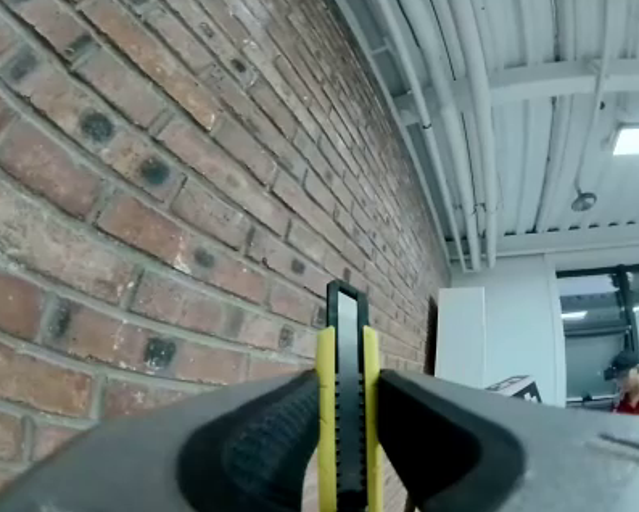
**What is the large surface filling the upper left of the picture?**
It is a wall of reddish-brown bricks with pale mortar.

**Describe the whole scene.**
The view looks up past a gripper holding a narrow black and grey object between yellow strips. A weathered brick wall rises on the left, and white pipes run along a white ceiling on the right. A white panel and a dark-framed window or door stand in the background, with part of a person at the right edge.

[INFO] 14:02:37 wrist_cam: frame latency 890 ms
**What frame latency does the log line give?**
890 ms

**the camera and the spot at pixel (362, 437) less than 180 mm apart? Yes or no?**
Yes.

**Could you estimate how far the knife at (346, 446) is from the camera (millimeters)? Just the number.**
98

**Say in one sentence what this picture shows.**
A gripper holds a slim black and grey object upright beside a brick wall, under a white ceiling with pipes.

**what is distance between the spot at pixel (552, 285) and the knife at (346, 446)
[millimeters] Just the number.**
2899

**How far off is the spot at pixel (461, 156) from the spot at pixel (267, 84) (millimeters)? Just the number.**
1146

